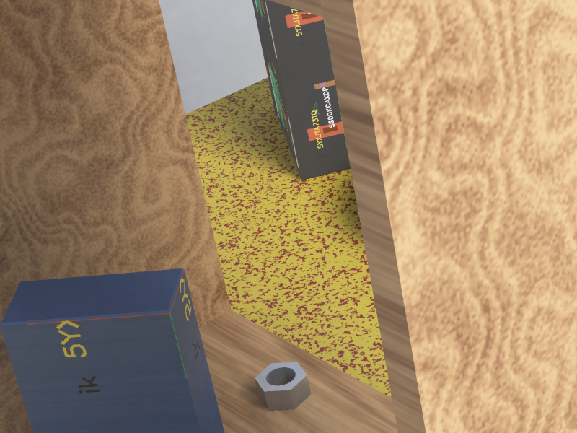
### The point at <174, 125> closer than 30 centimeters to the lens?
Nope

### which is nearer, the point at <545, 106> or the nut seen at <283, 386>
The point at <545, 106>

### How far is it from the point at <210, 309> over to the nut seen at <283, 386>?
8.0 centimeters

